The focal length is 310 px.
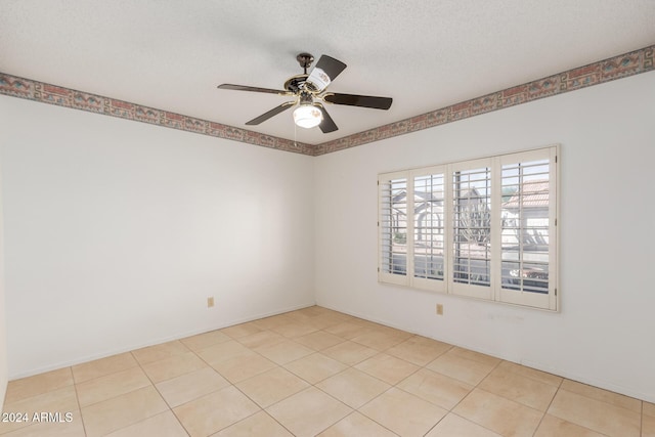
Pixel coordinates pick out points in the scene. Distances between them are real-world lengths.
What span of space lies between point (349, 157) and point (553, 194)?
8.20 ft

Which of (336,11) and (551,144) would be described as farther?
(551,144)

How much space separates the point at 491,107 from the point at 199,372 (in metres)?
3.70

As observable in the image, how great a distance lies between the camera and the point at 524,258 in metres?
2.77

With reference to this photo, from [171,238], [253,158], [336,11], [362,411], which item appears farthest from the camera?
[253,158]

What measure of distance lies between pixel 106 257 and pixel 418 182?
3.40 meters

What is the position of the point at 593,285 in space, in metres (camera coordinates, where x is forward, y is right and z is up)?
(2.46, 2.13, -0.53)

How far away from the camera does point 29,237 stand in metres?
2.67

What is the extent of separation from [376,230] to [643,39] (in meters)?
2.84

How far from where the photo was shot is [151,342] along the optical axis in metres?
3.34

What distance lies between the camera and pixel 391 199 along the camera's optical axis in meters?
3.87

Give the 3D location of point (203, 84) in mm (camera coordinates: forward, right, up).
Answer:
(2779, -1125, 1213)

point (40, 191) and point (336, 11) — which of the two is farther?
point (40, 191)

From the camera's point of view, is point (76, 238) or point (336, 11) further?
point (76, 238)

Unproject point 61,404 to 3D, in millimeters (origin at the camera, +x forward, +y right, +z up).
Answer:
(2250, -1945, -1364)

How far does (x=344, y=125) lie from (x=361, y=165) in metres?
0.61

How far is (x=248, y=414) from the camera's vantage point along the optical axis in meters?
2.14

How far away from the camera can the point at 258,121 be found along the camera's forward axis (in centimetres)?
267

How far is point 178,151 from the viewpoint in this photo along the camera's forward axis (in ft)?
11.7

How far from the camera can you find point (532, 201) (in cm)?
273

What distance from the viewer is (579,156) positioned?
2.52m

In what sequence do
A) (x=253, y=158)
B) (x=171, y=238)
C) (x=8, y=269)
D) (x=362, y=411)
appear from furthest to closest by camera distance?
(x=253, y=158), (x=171, y=238), (x=8, y=269), (x=362, y=411)

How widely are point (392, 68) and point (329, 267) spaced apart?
120 inches
